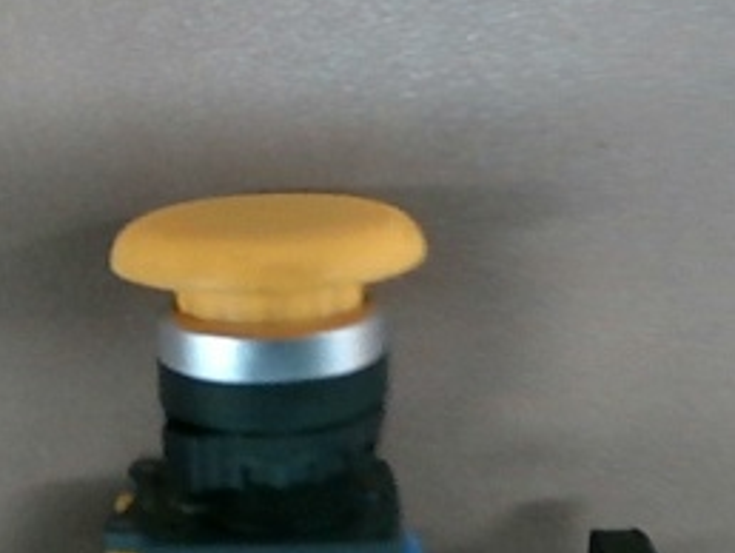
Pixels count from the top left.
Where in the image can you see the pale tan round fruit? No pale tan round fruit visible.
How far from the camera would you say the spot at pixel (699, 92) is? 0.16 m.
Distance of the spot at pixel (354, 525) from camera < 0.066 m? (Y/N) N.
